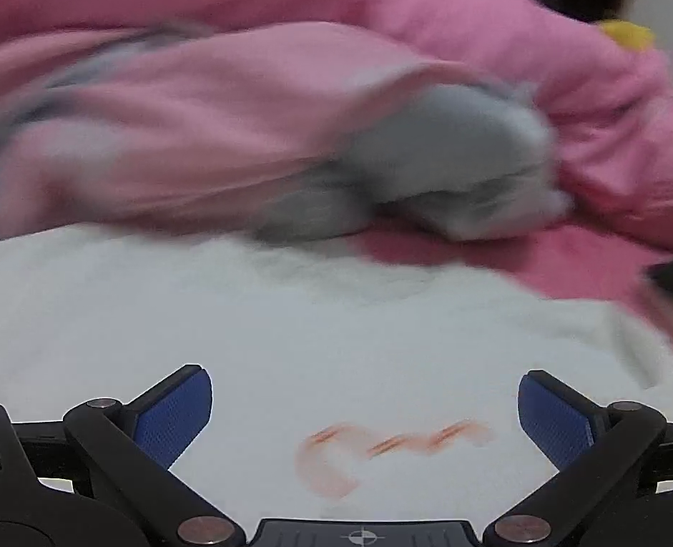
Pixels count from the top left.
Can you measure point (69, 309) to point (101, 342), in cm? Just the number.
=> 3.0
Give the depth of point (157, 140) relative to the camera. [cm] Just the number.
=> 29.9
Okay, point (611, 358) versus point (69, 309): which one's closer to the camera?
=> point (69, 309)
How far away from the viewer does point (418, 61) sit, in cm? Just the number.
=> 33.3
